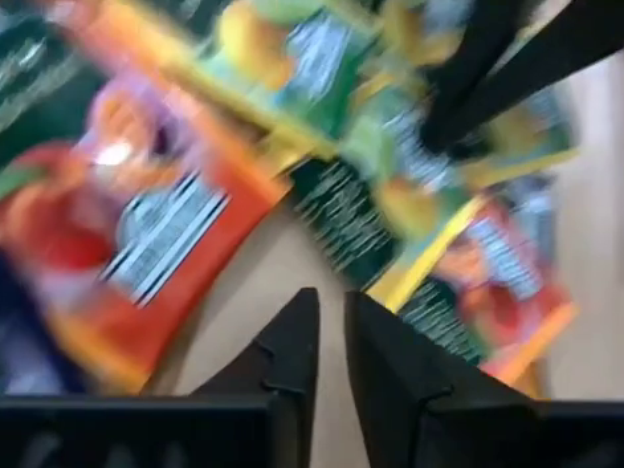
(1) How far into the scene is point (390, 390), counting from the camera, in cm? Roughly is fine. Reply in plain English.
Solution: Point (390, 390) sits 7 cm from the camera.
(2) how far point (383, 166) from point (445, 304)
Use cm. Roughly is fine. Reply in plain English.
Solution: Measured point to point, point (383, 166) and point (445, 304) are 5 cm apart.
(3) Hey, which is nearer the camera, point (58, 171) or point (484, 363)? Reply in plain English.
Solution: Comparing how far point (58, 171) and point (484, 363) are from the camera, the nearer is point (58, 171).
